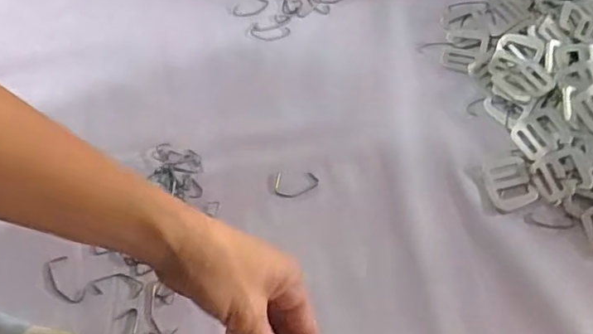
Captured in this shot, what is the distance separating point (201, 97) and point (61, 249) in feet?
0.58

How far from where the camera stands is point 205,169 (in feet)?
1.62

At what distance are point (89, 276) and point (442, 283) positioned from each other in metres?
0.27

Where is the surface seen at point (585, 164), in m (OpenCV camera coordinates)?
(0.246, -0.002, 0.497)

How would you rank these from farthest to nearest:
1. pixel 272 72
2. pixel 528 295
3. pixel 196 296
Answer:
pixel 272 72 → pixel 528 295 → pixel 196 296

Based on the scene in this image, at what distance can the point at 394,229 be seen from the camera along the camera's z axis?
0.48 meters

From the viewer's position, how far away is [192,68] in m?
0.55

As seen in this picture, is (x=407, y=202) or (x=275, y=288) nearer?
(x=275, y=288)

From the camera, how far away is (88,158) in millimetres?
306

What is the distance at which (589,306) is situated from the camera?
0.45 m

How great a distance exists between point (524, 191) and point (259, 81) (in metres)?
0.26

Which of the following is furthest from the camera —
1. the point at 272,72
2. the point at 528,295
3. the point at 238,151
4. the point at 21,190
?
the point at 272,72

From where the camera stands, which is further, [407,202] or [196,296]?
[407,202]

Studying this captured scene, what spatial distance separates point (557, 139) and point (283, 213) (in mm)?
249

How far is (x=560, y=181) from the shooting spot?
493 millimetres

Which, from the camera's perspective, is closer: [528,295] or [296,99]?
[528,295]

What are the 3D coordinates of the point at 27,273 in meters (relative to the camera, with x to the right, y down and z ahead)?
(-0.206, 0.082, 0.449)

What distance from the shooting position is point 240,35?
0.57 metres

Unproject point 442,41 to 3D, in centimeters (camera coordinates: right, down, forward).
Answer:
(14.5, -12.5, 58.0)

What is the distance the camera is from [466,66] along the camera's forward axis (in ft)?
1.83

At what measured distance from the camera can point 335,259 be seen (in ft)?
1.51

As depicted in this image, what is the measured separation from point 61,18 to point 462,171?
16.26 inches

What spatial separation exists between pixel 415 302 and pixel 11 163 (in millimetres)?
300
